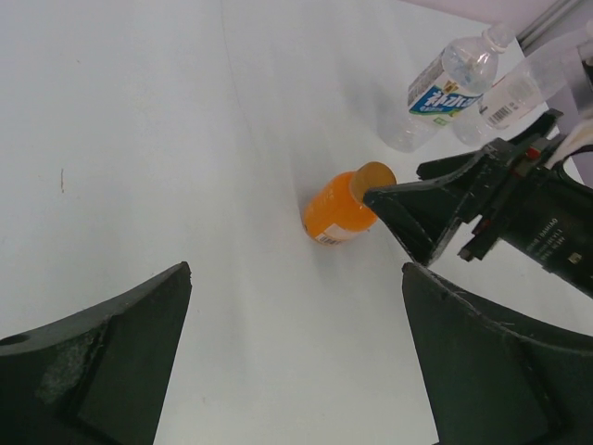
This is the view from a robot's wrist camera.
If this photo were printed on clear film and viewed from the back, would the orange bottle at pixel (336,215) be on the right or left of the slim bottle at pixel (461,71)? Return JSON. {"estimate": "right"}
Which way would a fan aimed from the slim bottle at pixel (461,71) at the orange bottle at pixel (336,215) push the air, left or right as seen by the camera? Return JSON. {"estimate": "left"}
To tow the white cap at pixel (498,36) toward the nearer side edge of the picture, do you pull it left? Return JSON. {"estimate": "no"}
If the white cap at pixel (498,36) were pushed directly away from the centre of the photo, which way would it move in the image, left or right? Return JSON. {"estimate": "right"}
